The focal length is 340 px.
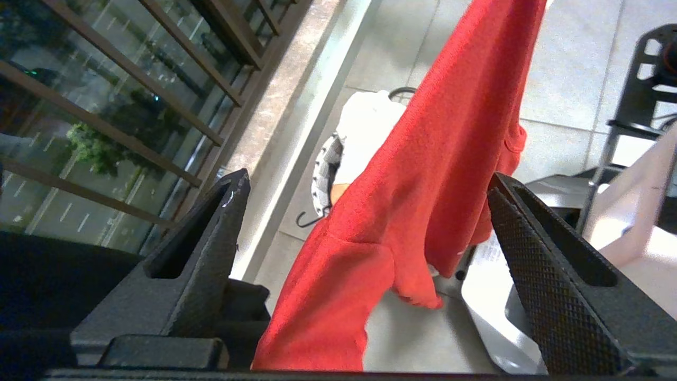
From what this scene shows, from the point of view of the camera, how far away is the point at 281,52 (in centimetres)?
102.7

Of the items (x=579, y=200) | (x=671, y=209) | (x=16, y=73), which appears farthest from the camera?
(x=579, y=200)

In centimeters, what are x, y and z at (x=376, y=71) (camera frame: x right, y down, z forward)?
(13.8, -45.8, 126.0)

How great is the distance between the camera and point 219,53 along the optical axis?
90.5 cm

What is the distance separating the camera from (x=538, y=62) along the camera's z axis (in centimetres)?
110.6

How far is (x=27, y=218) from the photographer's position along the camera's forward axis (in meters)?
0.605

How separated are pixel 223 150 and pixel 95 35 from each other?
0.382 m

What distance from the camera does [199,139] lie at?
91.3 centimetres

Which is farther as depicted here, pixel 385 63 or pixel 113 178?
pixel 385 63

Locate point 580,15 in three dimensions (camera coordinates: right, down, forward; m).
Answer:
(0.795, -0.595, 1.116)

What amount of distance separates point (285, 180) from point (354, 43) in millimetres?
570

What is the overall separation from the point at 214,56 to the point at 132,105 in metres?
0.270

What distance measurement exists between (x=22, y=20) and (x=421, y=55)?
1084 millimetres

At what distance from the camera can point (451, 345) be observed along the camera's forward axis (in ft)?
3.003

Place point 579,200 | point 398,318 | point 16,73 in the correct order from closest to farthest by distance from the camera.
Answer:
point 16,73, point 579,200, point 398,318

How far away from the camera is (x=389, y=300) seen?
1000mm

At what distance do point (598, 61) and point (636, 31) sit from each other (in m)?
0.145

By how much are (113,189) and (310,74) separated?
0.621 metres

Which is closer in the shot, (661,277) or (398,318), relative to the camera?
(661,277)

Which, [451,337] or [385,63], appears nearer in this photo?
[451,337]

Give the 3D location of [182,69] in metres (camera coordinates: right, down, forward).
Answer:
(-0.372, -0.303, 0.812)

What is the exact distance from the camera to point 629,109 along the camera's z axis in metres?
0.534

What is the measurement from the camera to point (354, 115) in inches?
32.27
